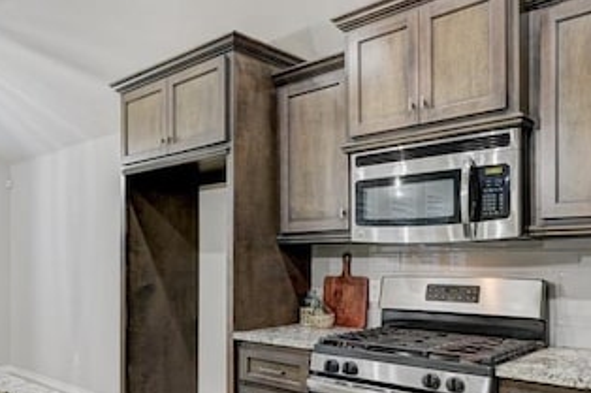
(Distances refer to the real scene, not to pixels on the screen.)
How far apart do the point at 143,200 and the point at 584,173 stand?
254cm

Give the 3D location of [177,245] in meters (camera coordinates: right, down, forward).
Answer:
(-0.83, 0.35, 3.87)

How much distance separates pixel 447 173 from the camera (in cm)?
247

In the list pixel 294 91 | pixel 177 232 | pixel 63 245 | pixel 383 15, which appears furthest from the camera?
pixel 63 245

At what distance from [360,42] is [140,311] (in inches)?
82.8

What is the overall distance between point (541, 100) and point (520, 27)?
30cm

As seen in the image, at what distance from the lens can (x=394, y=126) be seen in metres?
2.61

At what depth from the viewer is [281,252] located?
320 centimetres

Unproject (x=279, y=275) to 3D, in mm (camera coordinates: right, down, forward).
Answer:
(-99, 455, 3167)

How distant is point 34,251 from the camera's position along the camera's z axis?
5.84m

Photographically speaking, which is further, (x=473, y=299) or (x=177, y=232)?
(x=177, y=232)

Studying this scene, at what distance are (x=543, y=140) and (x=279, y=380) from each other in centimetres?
155

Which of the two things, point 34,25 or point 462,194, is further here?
point 34,25

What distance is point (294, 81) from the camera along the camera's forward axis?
319 centimetres

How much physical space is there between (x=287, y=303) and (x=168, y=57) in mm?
1719

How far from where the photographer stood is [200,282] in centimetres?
399

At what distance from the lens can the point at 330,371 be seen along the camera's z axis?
2380mm

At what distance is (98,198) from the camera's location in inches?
198

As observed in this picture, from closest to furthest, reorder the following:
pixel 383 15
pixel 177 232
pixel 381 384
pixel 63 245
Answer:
pixel 381 384 < pixel 383 15 < pixel 177 232 < pixel 63 245

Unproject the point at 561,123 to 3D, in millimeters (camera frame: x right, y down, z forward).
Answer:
(1007, -266, 2308)

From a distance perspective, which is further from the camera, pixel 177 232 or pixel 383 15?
pixel 177 232

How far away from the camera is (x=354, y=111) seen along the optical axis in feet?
9.00

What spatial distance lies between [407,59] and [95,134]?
3.36m
